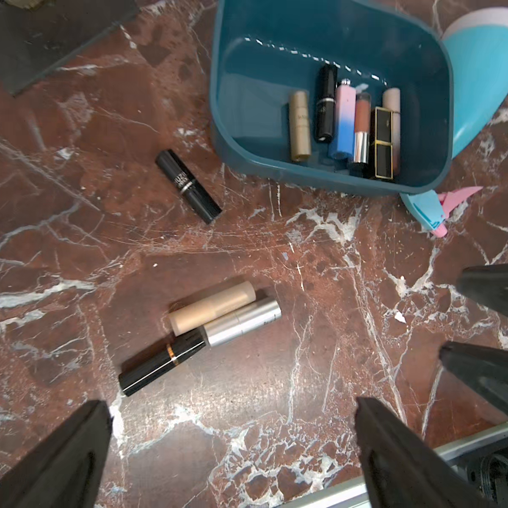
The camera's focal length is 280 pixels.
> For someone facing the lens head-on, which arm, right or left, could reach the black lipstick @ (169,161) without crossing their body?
right
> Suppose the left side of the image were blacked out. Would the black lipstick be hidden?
yes
